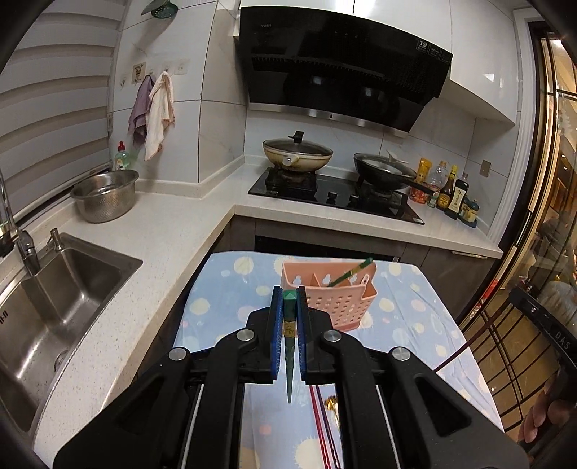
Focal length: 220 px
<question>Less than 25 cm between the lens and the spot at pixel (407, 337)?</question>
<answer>No.</answer>
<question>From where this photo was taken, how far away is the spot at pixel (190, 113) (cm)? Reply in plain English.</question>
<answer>The spot at pixel (190, 113) has a depth from the camera of 61.2 cm.</answer>
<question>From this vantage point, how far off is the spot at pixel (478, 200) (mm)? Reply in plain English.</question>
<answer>The z-distance from the camera to the spot at pixel (478, 200) is 977 mm.</answer>
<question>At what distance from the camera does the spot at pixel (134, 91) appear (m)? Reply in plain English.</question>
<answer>The spot at pixel (134, 91) appears at a camera distance of 0.559 m.</answer>
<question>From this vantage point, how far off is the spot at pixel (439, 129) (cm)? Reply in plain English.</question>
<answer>From the viewpoint of this photo, the spot at pixel (439, 129) is 102.0 cm away.</answer>
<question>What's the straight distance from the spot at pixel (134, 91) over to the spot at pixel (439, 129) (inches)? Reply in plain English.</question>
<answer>distance from the spot at pixel (134, 91) to the spot at pixel (439, 129) is roughly 62.5 in</answer>
